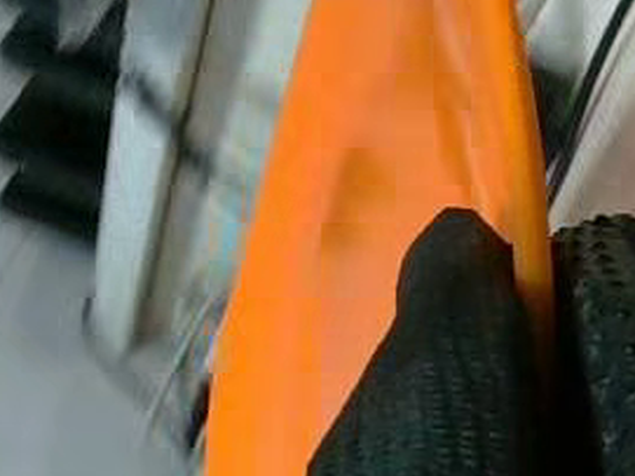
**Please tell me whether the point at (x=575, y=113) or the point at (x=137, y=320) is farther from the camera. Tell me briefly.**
The point at (x=137, y=320) is farther.

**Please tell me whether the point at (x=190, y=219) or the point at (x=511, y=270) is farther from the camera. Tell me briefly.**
The point at (x=190, y=219) is farther.

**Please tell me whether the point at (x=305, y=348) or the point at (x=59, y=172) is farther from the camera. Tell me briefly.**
The point at (x=59, y=172) is farther.

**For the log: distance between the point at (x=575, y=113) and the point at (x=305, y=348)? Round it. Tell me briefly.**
They're about 0.25 m apart.

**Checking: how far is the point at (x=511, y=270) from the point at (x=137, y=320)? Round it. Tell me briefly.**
The distance is about 0.72 m.

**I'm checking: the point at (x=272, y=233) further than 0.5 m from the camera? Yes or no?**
no

